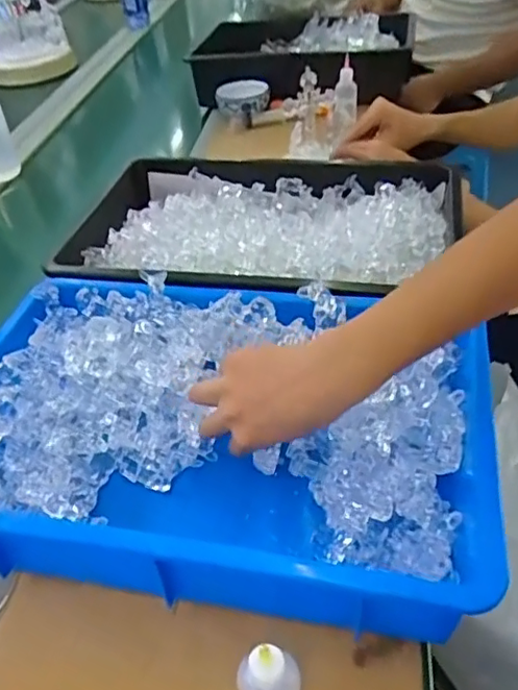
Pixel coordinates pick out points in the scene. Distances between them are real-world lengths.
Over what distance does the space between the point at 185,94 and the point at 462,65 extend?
1269 mm

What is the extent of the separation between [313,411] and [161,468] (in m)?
0.16

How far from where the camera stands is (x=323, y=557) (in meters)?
0.42

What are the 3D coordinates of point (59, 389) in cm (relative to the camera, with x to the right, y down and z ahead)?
(-16.9, 3.8, 50.8)

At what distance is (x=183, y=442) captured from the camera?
19.81 inches

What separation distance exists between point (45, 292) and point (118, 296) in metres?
0.07

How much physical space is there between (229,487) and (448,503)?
0.17 meters

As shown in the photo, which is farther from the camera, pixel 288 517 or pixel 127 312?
pixel 127 312

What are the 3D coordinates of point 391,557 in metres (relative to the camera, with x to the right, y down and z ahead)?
(0.091, 0.147, 0.408)

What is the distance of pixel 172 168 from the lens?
80.0 centimetres

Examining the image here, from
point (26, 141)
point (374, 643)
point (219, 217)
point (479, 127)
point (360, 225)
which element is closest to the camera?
point (374, 643)

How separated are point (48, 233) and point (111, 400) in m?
0.77

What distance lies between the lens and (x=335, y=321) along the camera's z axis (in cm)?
51.8

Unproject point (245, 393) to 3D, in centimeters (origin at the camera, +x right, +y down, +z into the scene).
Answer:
(-0.9, 3.4, 41.4)

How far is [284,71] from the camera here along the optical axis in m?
1.15

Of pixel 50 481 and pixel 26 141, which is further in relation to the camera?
pixel 26 141

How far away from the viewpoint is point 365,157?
84.3 cm

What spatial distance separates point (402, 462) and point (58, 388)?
0.944 feet

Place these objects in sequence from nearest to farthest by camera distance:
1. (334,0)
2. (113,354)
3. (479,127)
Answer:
(113,354), (479,127), (334,0)

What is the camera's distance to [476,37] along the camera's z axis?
1505 millimetres

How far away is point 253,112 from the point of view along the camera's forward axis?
44.12 inches

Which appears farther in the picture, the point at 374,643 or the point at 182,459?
the point at 182,459

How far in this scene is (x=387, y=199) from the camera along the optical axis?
2.122 ft
